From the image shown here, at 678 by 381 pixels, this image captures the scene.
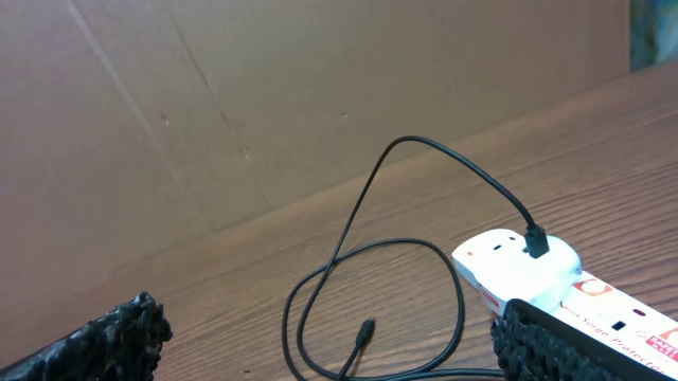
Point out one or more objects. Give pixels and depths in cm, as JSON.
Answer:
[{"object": "plug", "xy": [537, 243], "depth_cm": 24.1}]

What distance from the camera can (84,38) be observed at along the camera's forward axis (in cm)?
54.2

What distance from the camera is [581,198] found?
36.0 cm

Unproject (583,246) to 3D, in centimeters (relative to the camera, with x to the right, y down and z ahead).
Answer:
(22.4, 5.2, 30.8)

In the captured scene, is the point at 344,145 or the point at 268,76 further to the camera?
the point at 344,145

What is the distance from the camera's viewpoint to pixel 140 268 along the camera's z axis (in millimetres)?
663

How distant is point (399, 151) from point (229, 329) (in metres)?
0.394

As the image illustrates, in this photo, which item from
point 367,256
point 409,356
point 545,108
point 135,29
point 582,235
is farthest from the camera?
point 545,108

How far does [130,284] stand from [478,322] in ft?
1.953

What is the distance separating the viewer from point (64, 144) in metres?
0.609

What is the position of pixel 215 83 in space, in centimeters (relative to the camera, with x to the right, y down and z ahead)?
(-20.0, -17.6, 56.9)

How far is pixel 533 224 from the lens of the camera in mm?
238

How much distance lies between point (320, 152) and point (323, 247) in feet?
0.672

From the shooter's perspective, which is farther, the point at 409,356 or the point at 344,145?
the point at 344,145

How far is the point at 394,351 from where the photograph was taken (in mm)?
290

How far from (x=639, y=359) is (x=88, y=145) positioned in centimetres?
76.4

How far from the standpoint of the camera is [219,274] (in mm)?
520

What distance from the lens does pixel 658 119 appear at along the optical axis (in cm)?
42.8
